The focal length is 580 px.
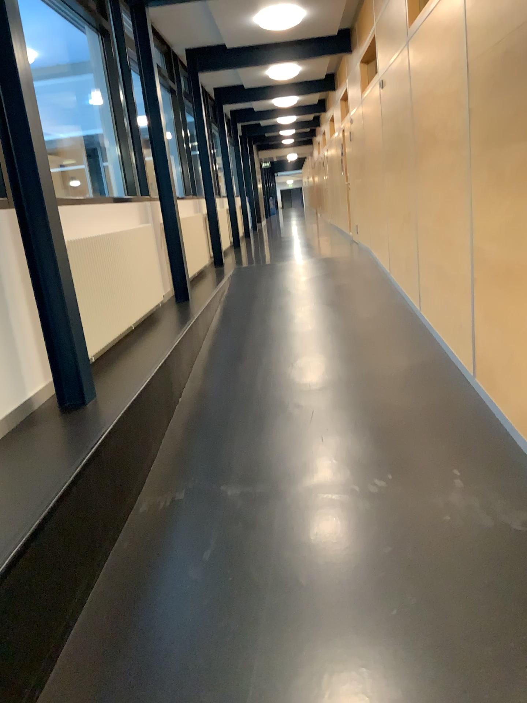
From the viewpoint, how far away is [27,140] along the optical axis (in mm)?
2859

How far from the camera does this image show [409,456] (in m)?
3.13

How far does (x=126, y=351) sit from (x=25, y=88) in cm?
187

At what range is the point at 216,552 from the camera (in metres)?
2.51

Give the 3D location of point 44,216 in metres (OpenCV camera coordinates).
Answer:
(-1.09, -0.63, 2.90)

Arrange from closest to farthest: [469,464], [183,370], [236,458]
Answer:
[469,464] < [236,458] < [183,370]

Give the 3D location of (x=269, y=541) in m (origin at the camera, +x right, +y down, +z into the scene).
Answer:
(0.03, 0.86, 2.54)

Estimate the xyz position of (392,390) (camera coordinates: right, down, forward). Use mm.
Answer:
(884, 313, 3961)

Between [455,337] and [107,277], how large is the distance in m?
2.56

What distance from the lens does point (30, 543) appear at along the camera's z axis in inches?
75.0

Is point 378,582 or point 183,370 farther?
point 183,370

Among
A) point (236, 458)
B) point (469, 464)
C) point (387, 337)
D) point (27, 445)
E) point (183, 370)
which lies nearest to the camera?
point (27, 445)

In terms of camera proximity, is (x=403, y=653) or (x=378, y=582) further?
(x=378, y=582)

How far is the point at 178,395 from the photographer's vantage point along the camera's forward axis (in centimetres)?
410

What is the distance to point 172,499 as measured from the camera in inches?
118

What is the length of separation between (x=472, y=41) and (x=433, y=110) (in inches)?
36.7

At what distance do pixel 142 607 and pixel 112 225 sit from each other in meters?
3.26

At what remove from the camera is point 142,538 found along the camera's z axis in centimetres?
268

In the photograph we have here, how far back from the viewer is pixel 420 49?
422cm

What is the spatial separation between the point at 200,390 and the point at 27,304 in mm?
1575

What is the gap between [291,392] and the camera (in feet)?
13.5

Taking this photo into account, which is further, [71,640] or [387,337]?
[387,337]

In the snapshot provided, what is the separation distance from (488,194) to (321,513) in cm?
192
